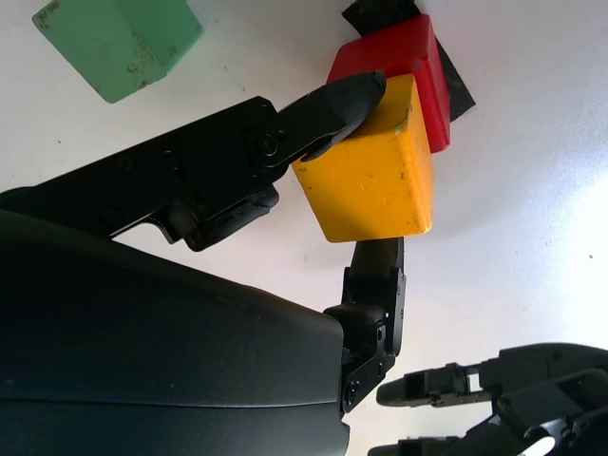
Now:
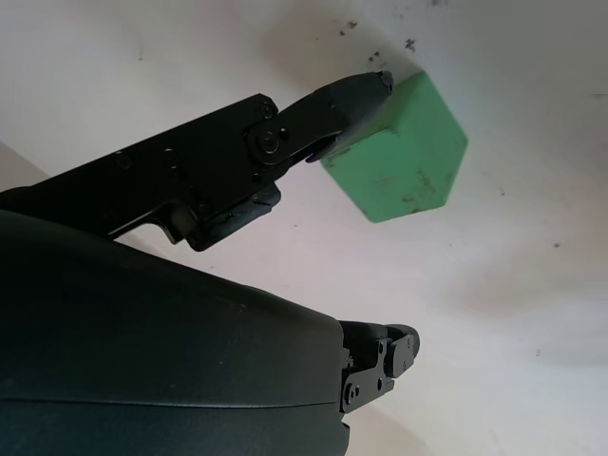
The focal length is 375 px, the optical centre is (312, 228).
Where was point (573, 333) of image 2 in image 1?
[322, 236]
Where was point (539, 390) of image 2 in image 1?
[311, 299]
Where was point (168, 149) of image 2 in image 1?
on the gripper
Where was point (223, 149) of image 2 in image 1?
on the gripper
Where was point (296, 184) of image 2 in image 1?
[43, 87]
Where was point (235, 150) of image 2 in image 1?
on the gripper
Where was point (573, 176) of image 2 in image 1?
[291, 74]
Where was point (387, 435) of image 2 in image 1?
hidden
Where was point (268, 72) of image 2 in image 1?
out of view
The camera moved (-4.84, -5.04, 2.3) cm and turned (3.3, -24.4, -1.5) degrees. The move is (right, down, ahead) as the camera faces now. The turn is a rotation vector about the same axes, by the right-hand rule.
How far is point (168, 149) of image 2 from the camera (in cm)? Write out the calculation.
In image 1: it moves with the camera, so can't triangulate
Estimated depth ≈ 7.8 cm
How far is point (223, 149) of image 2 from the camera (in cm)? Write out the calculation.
In image 1: it moves with the camera, so can't triangulate
Estimated depth ≈ 8.5 cm
